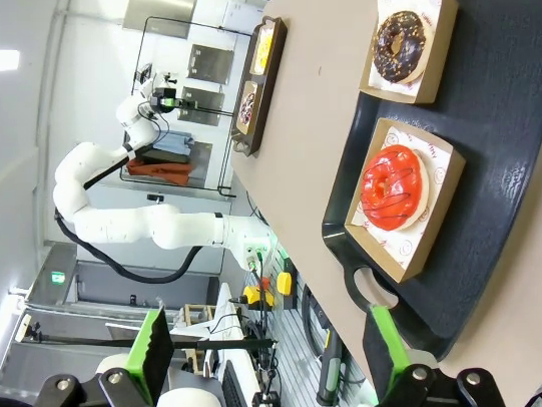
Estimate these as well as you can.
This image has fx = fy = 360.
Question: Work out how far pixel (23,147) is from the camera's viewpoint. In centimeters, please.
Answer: 330.2

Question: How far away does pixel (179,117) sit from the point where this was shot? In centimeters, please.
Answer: 441.9

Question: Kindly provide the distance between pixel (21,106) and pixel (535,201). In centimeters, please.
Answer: 407.8

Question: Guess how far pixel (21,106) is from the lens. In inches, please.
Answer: 119.9

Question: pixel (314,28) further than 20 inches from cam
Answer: Yes.

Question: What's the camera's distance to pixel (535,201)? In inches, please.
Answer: 9.6

